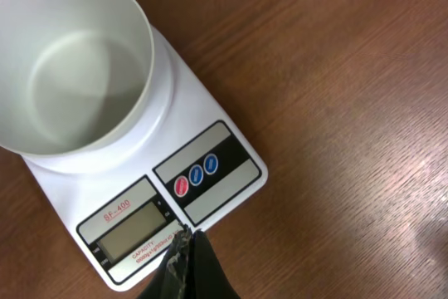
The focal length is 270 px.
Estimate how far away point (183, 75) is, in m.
0.222
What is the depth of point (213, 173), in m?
0.211
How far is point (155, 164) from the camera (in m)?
0.211
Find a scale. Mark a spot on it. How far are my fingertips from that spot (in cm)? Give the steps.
Where the fingertips would meet: pixel (193, 245), depth ≈ 9.5 cm
Scale: pixel (187, 169), depth ≈ 21.2 cm
Forward = object depth - fingertip depth = 21.2 - 9.5 = 11.7 cm
Right of the fingertips ≈ -0.6 cm
Down from the fingertips ≈ -1.8 cm
Distance = √(forward² + right² + down²) = √(11.7² + (-0.6)² + (-1.8)²) = 11.9 cm
